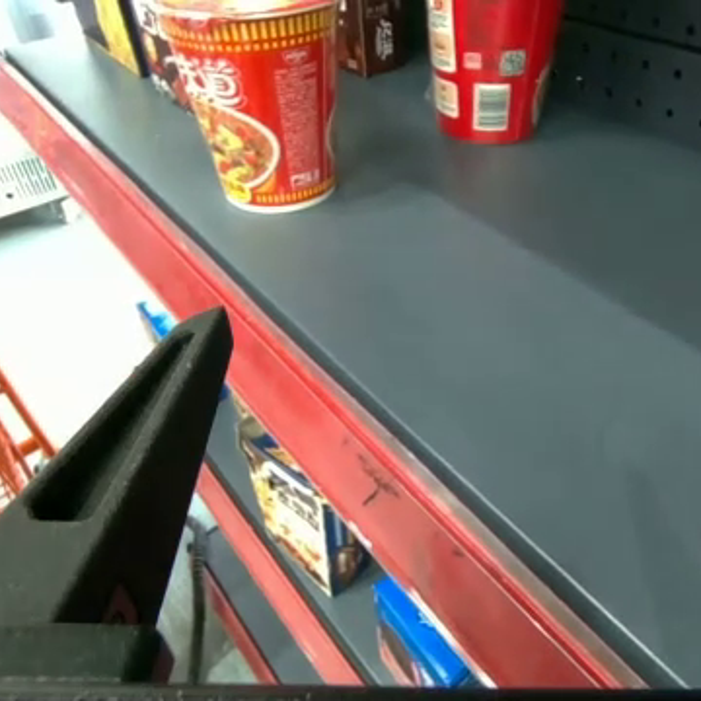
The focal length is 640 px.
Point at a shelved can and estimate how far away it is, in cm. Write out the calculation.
Pixel: (489, 36)
Edge pixels: (433, 72), (550, 72)
Size in the image = 550 - 433 = 117 px
Real size ≈ 7.8 cm
Depth = focal length · real size / size in the image = 640 · 7.8 / 117 = 42.7 cm
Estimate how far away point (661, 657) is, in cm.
19.3
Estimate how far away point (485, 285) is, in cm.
32.3
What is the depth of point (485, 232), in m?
0.36
